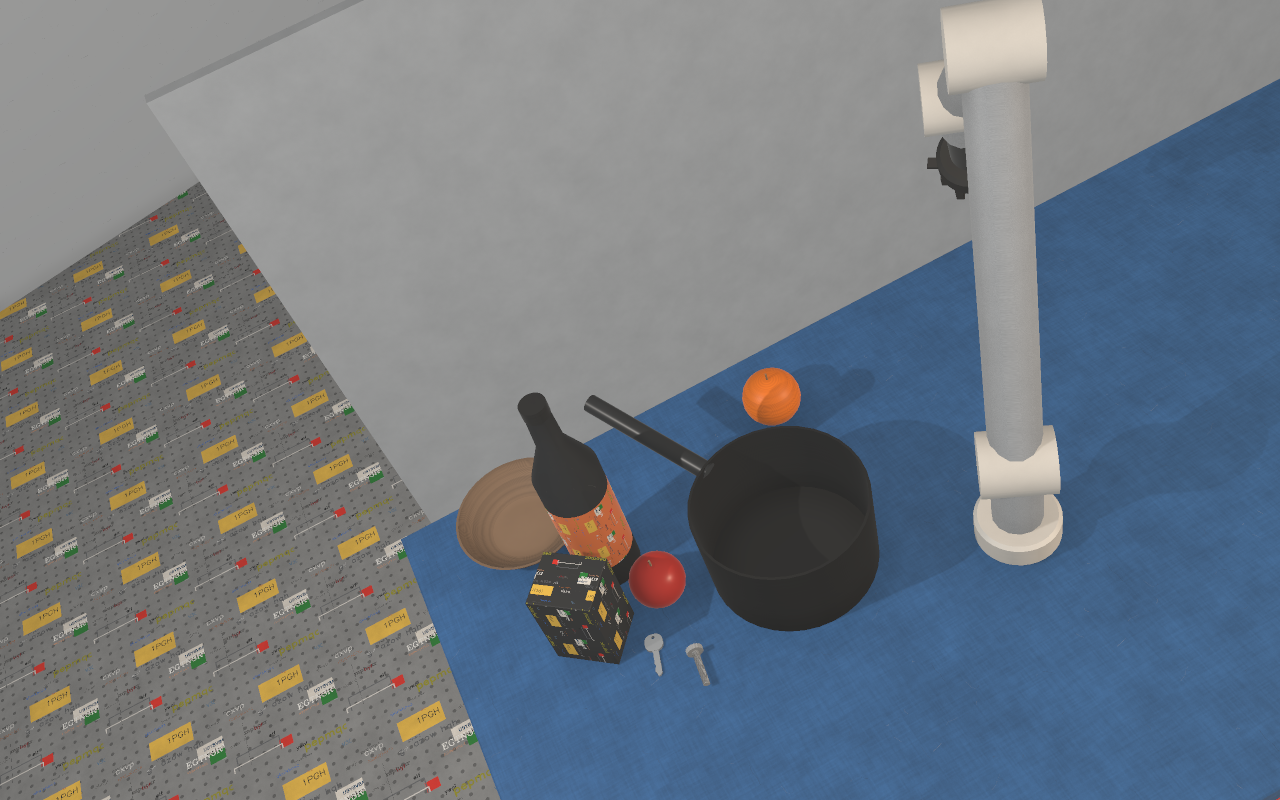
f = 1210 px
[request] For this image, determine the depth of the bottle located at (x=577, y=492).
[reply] 128 cm
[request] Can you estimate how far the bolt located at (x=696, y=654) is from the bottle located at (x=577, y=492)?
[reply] 23 cm
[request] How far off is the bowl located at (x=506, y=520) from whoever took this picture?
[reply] 151 cm
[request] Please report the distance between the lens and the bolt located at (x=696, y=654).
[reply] 132 cm
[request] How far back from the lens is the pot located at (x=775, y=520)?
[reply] 142 cm
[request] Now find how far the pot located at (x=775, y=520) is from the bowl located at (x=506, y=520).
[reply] 34 cm
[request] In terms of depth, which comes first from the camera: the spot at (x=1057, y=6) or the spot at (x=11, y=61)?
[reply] the spot at (x=1057, y=6)
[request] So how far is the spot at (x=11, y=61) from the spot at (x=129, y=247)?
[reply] 59 cm
